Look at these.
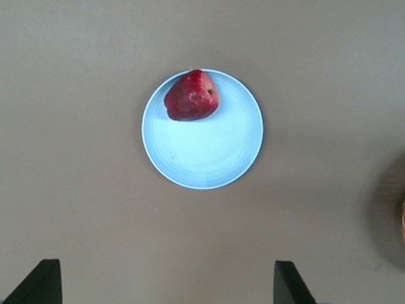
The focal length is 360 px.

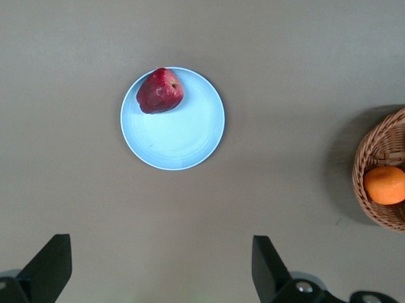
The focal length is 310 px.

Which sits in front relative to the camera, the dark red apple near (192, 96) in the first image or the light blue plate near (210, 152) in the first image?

the dark red apple

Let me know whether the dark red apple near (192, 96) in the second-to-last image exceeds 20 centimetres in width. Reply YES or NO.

NO

